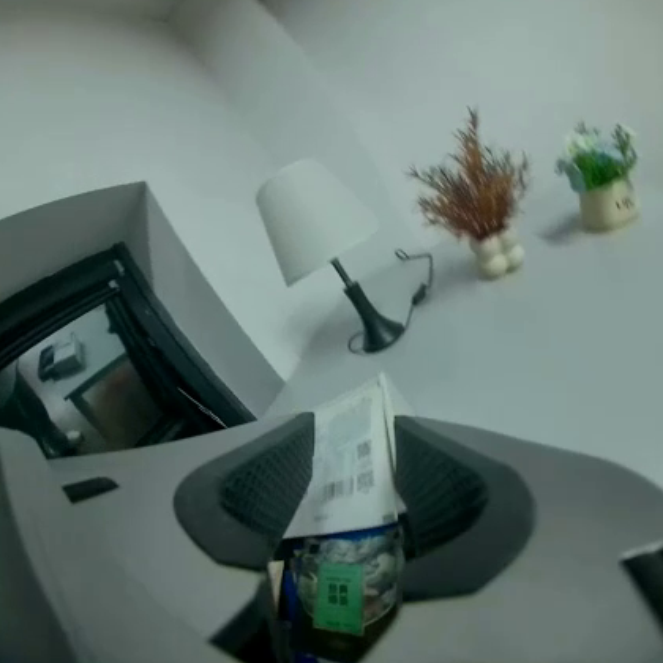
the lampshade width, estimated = 148mm
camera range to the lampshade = 346mm
